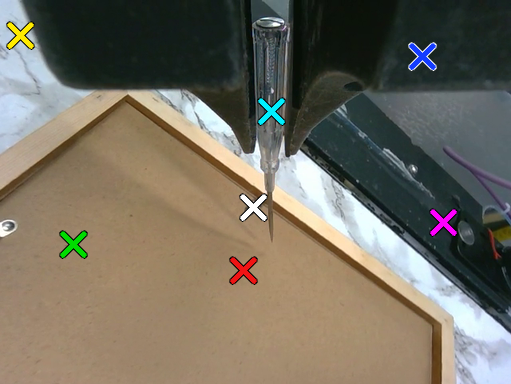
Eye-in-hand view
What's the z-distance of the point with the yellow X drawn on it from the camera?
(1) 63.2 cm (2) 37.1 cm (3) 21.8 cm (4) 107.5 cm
(3) 21.8 cm
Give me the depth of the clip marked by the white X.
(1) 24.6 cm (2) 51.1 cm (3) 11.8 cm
(1) 24.6 cm
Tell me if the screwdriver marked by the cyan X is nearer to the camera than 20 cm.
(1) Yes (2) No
(1) Yes
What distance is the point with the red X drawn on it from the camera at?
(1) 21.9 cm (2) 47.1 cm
(1) 21.9 cm
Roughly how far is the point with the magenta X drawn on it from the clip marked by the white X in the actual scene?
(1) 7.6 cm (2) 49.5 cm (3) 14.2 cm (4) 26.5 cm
(4) 26.5 cm
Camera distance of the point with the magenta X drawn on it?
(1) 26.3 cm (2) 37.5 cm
(2) 37.5 cm
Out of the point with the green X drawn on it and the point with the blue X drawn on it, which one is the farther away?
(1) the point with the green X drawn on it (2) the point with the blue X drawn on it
(1) the point with the green X drawn on it
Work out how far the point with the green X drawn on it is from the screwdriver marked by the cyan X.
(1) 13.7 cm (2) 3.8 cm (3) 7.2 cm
(1) 13.7 cm
